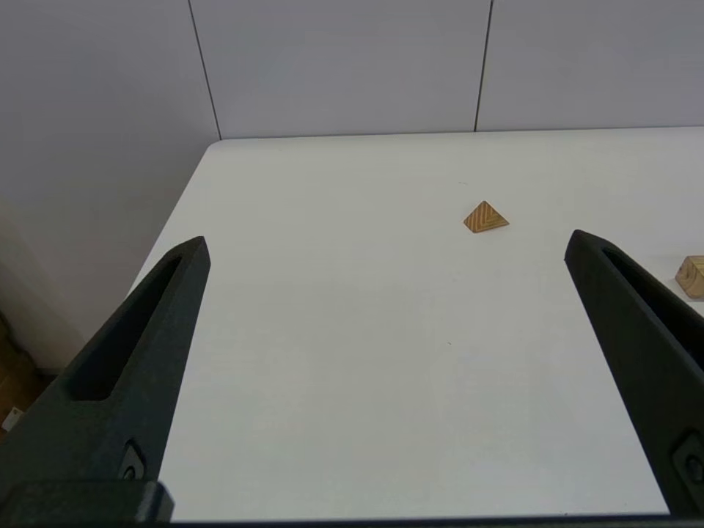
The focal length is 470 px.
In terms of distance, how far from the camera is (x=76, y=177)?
80.4 centimetres

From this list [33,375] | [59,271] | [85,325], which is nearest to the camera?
[59,271]

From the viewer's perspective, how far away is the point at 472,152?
675 millimetres

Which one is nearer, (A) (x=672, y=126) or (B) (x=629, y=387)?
(B) (x=629, y=387)

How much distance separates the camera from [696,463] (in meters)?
0.076

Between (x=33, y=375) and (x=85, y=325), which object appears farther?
(x=33, y=375)

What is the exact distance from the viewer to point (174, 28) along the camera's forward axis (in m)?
0.650

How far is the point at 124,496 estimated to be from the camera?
58mm

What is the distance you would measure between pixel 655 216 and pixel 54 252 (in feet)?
3.277

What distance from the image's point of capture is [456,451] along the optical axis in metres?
0.335

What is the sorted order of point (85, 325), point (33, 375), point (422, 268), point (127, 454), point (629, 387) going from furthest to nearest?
point (33, 375) → point (85, 325) → point (422, 268) → point (629, 387) → point (127, 454)

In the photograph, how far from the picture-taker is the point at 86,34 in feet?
2.154

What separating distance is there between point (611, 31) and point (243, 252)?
0.574m

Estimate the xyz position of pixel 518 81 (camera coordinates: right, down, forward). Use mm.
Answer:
(242, -265, 681)

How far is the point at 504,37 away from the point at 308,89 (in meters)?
0.283

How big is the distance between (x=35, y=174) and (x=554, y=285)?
82.6cm

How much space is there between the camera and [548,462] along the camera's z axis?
32.7 cm

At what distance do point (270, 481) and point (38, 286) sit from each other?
946 millimetres

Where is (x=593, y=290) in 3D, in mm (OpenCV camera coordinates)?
(58, 6, 113)

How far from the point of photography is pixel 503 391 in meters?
0.373

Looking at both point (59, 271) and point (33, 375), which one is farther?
point (33, 375)

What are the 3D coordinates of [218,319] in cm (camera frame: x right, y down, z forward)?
(-12.5, 5.2, 44.5)

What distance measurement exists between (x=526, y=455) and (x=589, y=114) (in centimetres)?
57.6
